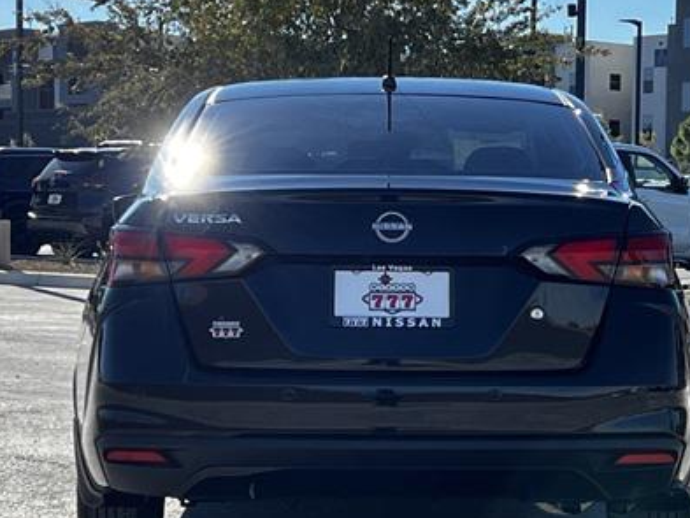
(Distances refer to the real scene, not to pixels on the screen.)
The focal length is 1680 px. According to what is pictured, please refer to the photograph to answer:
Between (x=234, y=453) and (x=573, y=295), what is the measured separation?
108 cm

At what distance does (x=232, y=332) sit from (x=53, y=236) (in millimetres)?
19530

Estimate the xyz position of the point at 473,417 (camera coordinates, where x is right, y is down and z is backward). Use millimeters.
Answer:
(362, 447, -4720)

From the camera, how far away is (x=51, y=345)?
502 inches

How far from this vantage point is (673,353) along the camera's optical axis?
4.90 meters

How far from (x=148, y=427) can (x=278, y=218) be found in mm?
709

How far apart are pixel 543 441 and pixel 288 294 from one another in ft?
2.76

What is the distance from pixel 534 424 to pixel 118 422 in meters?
1.20

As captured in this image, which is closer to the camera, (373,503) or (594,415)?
(594,415)

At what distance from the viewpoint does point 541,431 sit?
15.6 ft

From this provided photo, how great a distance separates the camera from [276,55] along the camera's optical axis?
793 inches

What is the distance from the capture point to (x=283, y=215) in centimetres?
487

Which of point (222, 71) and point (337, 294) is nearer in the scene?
point (337, 294)

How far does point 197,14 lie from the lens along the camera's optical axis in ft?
67.7

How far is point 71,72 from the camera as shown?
22062mm

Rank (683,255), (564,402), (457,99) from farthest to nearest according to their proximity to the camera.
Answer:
1. (683,255)
2. (457,99)
3. (564,402)

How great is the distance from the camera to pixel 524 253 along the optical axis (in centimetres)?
484

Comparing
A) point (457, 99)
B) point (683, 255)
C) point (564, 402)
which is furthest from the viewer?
point (683, 255)

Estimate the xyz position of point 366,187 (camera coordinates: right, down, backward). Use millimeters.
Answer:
(62, -212, -4945)

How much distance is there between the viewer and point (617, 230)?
16.2ft

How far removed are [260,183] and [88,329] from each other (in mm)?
722

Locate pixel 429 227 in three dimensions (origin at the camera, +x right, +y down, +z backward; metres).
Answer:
(0.24, -0.09, -4.84)

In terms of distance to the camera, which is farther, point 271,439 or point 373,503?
point 373,503
